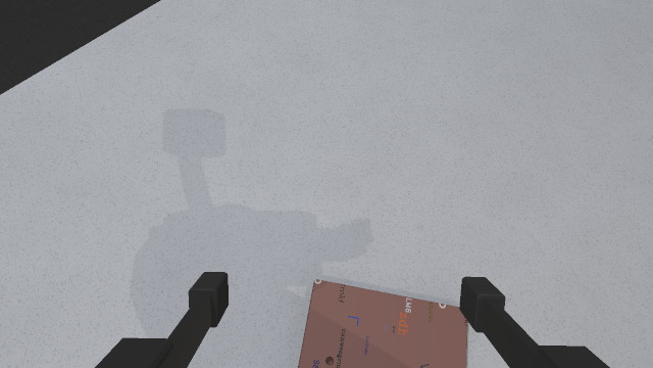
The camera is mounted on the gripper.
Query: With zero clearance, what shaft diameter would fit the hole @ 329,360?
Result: About 0.005 metres.
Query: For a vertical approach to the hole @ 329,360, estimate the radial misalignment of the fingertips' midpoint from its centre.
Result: About 0.036 metres.
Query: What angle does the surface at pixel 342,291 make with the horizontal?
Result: About 0 degrees.
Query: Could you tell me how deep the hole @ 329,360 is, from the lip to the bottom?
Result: About 0.005 metres.
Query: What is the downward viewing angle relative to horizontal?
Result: About 68 degrees.
